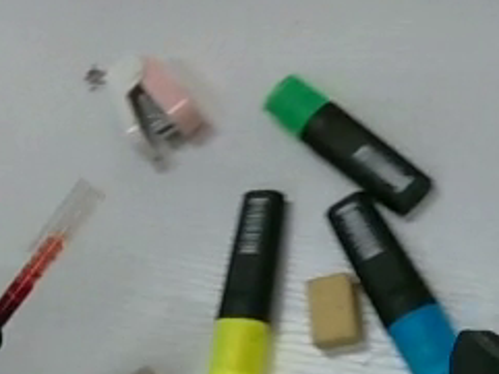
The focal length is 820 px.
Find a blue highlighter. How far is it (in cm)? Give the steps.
Location: (408, 308)
Endpoints: (374, 304), (420, 278)
Span in the image = sqrt((420 - 374)**2 + (304 - 278)**2) = 53 px
True span ~ 2.4 cm
Depth = focal length * true span / span in the image = 820 * 2.4 / 53 = 37.1 cm
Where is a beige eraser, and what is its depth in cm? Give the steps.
Location: (334, 308)
Endpoints: (330, 276), (338, 348)
Span in the image = sqrt((338 - 330)**2 + (348 - 276)**2) = 72 px
True span ~ 3.4 cm
Depth = focal length * true span / span in the image = 820 * 3.4 / 72 = 38.7 cm
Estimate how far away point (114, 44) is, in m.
0.540
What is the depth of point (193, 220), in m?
0.452
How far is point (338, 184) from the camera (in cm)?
42.1
